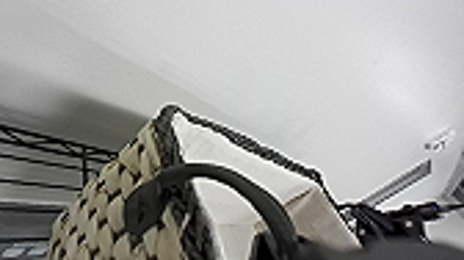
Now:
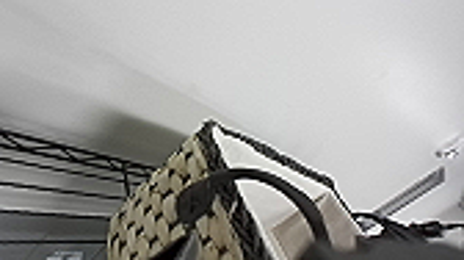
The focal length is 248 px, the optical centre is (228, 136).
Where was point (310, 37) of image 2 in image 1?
[298, 12]
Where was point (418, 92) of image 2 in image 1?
[412, 81]
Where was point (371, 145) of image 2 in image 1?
[360, 135]
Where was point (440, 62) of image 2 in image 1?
[437, 49]
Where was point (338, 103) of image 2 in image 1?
[327, 90]
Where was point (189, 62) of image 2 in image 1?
[155, 34]
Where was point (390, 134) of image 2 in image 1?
[381, 124]
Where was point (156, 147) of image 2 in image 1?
[123, 132]
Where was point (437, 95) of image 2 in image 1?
[431, 85]
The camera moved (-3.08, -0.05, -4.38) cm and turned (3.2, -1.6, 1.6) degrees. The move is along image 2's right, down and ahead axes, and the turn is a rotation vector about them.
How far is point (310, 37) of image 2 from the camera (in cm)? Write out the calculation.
Same point in image 1: (298, 12)
Lens distortion: small
Without the rotation = (298, 12) rotated by (-3.2, 1.6, -1.6) degrees = (300, 26)
Disparity in y = 26 − 37 = -11 px
Pixels from centre = 26 − 136 = -110 px
Depth = (focal length × move down − pixels from centre × move ahead) / disparity = (248 × (-0.05) − (-110) × (-4.38)) / (-11) = (-12.4 − 481.8) / (-11) = -494.2 / (-11) = 44.9 cm
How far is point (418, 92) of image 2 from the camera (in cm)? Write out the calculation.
Same point in image 1: (412, 81)
Lens distortion: small
Without the rotation = (412, 81) rotated by (-3.2, 1.6, -1.6) degrees = (419, 89)
Disparity in y = 89 − 92 = -3 px, too small to triangulate
Depth by eye ≈ 71.7 cm
